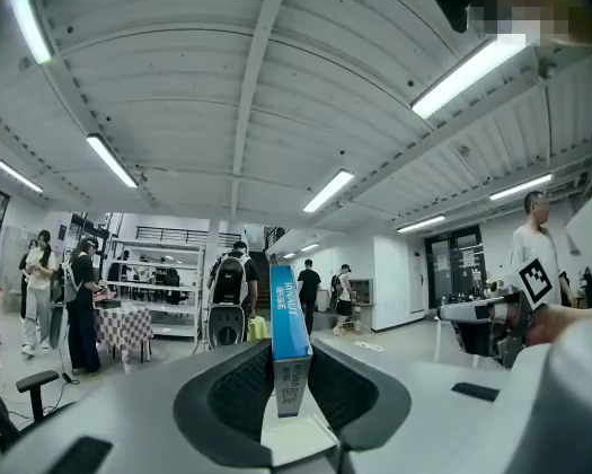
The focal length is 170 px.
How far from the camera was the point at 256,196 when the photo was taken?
11.003ft

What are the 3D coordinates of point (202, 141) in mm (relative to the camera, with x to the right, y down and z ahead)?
(-1175, -1239, 1882)

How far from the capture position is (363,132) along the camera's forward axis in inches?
70.69

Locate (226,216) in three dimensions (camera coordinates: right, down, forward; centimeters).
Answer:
(-159.6, -49.7, 373.5)

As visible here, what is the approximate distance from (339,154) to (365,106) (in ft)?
2.50

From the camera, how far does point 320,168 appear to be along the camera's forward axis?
2521mm

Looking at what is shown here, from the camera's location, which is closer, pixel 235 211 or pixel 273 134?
pixel 273 134

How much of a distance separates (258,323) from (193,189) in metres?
2.70

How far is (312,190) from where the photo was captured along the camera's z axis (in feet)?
10.20

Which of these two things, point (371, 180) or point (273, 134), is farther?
point (371, 180)

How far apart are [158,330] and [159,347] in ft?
1.79

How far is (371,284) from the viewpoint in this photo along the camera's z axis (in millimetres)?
3789

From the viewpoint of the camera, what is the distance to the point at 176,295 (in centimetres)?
342.1

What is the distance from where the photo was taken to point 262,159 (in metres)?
2.32

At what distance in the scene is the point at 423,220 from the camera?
126.85 inches

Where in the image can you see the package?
[289,339]

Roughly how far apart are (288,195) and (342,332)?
3276mm

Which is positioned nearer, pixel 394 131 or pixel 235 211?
pixel 394 131
